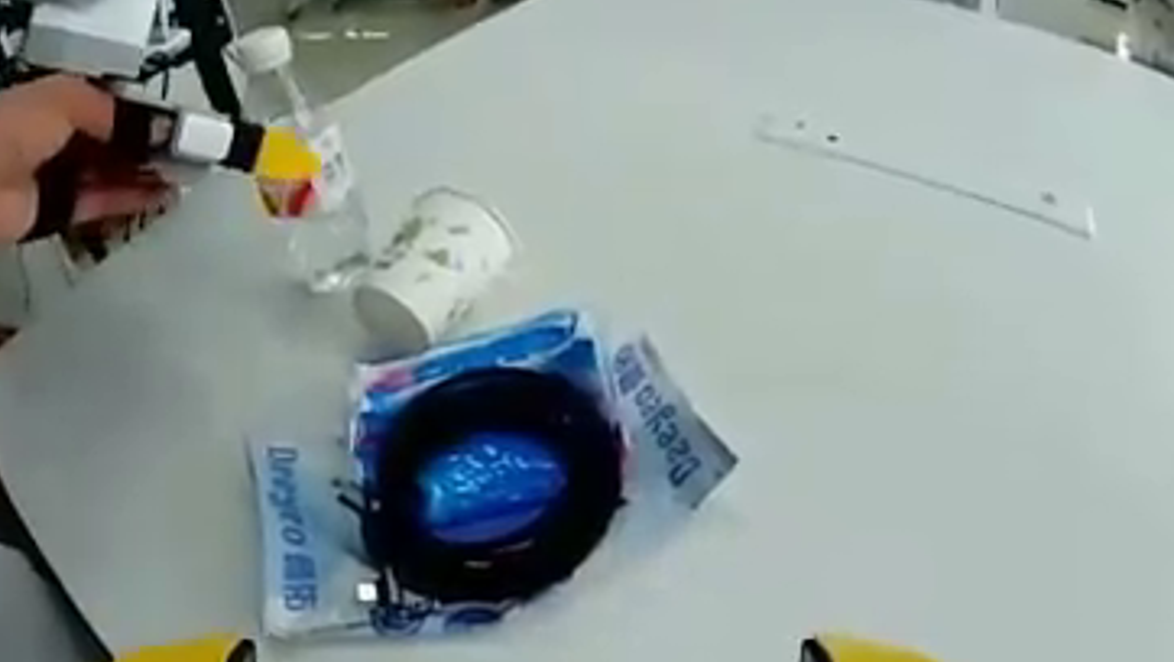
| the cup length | 9.6 cm |
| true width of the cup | 5.5 cm |
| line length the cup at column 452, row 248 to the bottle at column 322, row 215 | 9.8 cm |
